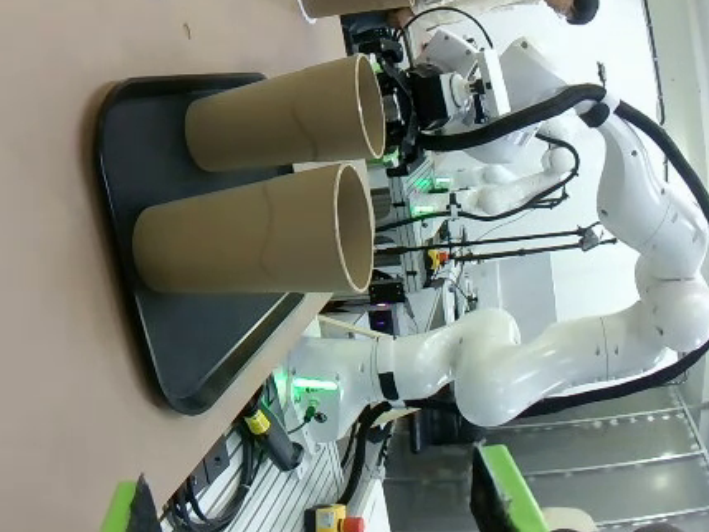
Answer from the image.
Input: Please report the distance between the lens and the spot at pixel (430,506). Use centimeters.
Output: Somewhere near 326.7 centimeters.
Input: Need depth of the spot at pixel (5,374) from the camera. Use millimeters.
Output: Roughly 286 millimeters.
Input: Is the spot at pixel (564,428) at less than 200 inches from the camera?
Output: Yes.
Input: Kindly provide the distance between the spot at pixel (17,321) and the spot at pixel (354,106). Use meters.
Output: Close to 0.279 meters.
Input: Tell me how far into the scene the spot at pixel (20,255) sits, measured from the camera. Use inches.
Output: Looks like 12.0 inches.
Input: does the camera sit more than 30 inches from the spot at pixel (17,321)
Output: No.
